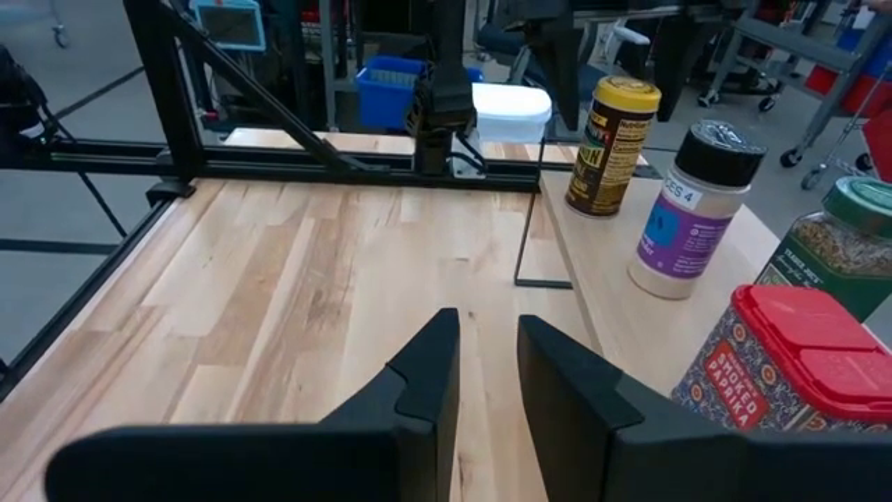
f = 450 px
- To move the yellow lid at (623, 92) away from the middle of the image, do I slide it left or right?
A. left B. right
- B. right
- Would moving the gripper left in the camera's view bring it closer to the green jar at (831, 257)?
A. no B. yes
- A. no
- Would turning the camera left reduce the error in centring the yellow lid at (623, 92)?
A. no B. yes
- A. no
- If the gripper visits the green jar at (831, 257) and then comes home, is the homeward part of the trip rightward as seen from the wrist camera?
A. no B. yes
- A. no
